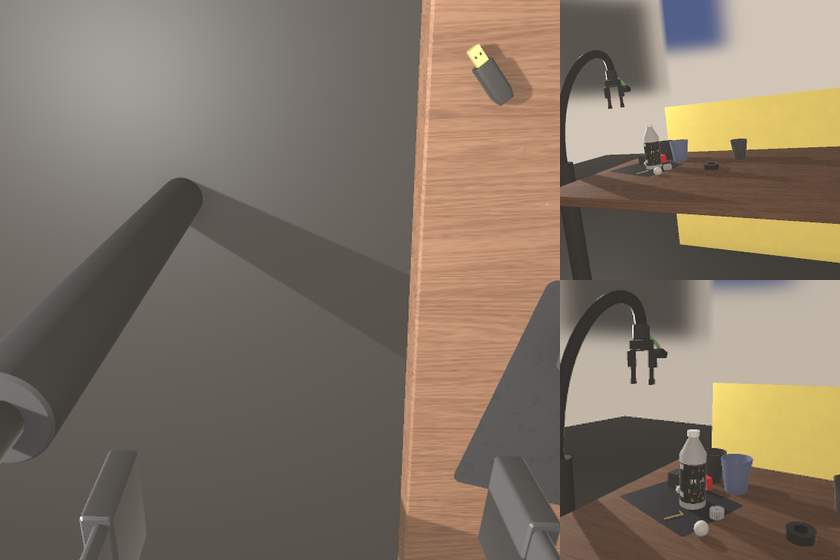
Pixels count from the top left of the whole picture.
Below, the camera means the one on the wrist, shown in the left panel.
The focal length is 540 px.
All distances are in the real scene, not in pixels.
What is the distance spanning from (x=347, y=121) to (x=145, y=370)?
0.754 metres

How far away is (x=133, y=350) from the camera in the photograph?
1303 millimetres

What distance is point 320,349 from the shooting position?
1291 millimetres

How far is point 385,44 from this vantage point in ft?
3.401

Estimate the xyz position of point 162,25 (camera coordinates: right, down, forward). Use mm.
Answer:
(-227, -489, 1035)

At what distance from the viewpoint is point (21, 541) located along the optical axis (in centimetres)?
154.4

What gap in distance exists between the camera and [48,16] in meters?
1.033

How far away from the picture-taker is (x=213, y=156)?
3.693 ft

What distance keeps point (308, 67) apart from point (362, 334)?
608mm

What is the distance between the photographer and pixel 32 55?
1.061 metres

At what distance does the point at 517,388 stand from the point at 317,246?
2.555 ft

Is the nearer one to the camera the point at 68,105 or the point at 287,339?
the point at 68,105

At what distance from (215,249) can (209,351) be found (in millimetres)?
262

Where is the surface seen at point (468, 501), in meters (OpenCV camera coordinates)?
(0.171, 0.202, 0.488)

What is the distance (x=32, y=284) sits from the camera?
124.4 cm
